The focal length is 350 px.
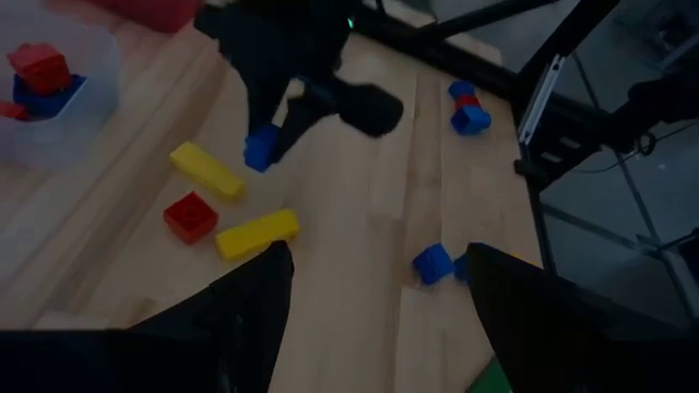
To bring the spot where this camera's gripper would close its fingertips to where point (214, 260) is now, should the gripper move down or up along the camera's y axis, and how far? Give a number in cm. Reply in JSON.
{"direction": "down", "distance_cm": 3.4}

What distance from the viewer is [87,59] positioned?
0.341m

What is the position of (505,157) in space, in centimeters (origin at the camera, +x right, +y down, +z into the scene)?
(24.3, -6.6, 55.9)

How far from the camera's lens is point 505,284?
85mm

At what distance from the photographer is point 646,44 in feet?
14.305

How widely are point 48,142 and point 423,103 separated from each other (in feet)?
1.525

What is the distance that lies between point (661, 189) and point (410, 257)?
296.3 centimetres

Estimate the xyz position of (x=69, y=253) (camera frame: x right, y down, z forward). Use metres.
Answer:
(-0.220, 0.042, 0.272)

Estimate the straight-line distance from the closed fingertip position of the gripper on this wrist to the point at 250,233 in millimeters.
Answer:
233

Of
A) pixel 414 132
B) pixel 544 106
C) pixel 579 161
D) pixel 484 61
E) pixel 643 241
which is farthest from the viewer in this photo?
pixel 643 241

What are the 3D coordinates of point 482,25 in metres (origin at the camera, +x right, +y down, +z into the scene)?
(0.211, -0.281, 0.567)

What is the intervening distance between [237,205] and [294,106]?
0.124m

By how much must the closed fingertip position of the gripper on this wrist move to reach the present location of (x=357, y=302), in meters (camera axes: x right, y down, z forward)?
(-0.005, 0.079, 0.226)

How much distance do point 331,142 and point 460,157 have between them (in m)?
0.199

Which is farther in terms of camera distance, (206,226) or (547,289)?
(206,226)

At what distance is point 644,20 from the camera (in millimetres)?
4375

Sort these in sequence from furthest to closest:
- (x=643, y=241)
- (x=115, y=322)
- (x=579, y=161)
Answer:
1. (x=643, y=241)
2. (x=579, y=161)
3. (x=115, y=322)

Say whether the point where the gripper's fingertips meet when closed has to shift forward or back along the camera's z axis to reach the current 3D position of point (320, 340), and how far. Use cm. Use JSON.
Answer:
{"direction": "forward", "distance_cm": 19.5}

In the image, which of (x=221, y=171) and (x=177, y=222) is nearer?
(x=177, y=222)

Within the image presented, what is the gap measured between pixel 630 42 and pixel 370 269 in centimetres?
549.7

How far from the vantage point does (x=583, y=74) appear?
3.145 metres

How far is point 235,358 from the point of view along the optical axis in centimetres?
6.5

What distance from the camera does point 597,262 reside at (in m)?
1.789

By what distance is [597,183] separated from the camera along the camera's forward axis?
220.6 cm

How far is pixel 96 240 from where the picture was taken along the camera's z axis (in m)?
0.285

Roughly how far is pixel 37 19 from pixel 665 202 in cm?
317.9

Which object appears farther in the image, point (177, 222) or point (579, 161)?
point (579, 161)
